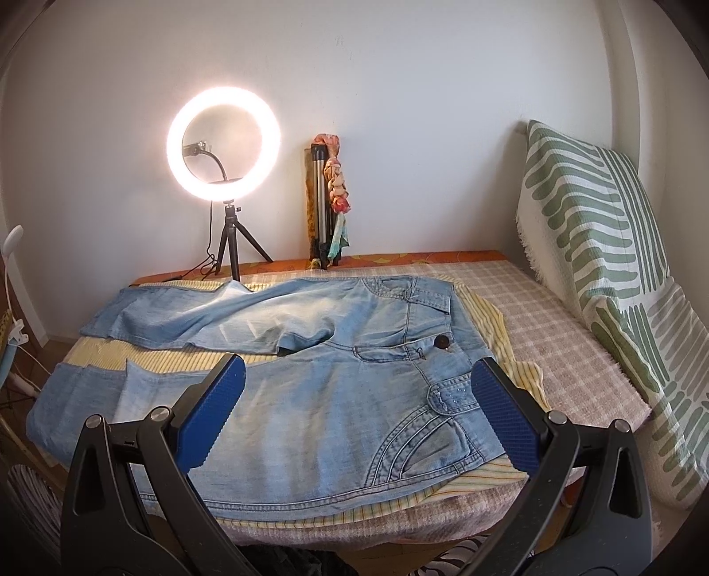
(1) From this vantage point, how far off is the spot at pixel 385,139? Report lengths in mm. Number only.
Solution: 608
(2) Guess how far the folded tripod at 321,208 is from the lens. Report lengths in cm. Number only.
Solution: 62
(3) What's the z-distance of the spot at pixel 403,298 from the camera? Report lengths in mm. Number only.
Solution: 511
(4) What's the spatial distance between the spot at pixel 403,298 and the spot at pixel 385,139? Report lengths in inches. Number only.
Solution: 15
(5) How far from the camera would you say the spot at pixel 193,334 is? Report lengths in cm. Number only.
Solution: 45
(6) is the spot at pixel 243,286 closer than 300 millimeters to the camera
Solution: no
